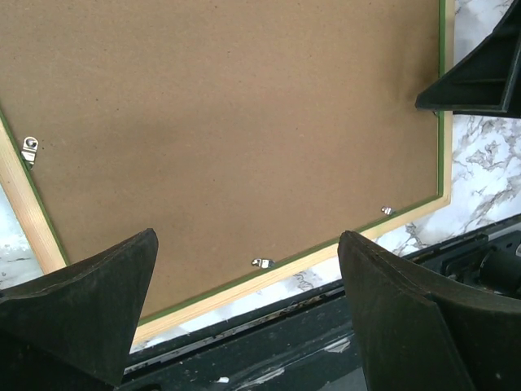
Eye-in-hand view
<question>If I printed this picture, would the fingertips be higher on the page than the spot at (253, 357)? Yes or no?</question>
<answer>Yes</answer>
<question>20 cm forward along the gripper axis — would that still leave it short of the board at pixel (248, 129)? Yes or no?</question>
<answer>No</answer>
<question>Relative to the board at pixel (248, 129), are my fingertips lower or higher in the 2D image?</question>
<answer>Lower</answer>
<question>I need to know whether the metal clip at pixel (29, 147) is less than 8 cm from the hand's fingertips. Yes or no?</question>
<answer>No</answer>
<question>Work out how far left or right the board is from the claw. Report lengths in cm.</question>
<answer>Left by 0.6 cm</answer>
